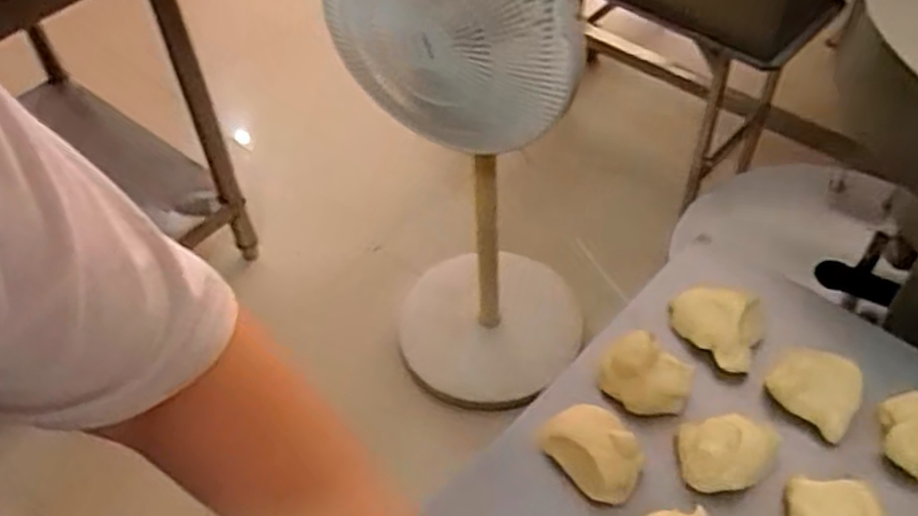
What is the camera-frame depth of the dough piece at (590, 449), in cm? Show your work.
Edges: (556, 414), (632, 495)
Physical size parallel to the image plane: about 7.8 cm
Apparent size = sqrt((632 - 556)^2 + (495 - 414)^2) = 111 px
Focal length: about 820 px
Distance from the camera = focal length * physical size / apparent size = 820 * 7.8 / 111 = 57.6 cm
